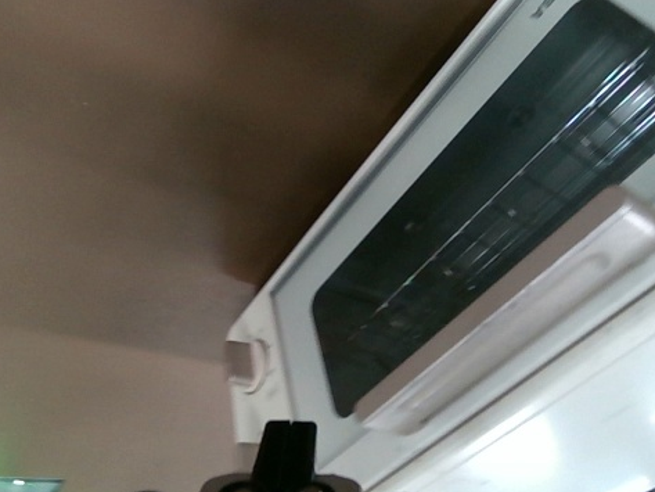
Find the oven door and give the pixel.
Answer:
(507,189)

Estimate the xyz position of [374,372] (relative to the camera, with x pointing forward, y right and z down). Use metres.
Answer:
(0.296, 0.026, 0.071)

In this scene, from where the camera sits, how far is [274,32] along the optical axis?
28.7 centimetres

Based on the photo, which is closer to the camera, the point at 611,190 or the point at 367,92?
the point at 611,190

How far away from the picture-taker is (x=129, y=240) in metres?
0.364

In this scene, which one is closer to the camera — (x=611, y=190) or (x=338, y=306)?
(x=611, y=190)

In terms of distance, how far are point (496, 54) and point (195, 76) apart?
0.523 ft

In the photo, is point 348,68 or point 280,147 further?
point 280,147

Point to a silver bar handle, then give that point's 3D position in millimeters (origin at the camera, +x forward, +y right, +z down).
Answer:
[518, 305], at (178, 64, 20)

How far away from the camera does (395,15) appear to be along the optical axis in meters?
0.297

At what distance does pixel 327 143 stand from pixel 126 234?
148 millimetres

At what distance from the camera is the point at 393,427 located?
0.222 metres

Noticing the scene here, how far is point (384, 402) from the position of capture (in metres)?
0.210

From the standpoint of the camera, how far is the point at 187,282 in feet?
1.333

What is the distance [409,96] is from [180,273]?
0.678 ft

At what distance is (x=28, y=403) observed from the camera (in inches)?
18.42

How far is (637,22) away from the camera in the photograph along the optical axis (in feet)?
0.680

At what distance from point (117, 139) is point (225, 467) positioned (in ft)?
1.554

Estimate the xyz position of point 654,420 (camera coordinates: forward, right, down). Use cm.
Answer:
(23.3, 14.6, 7.8)
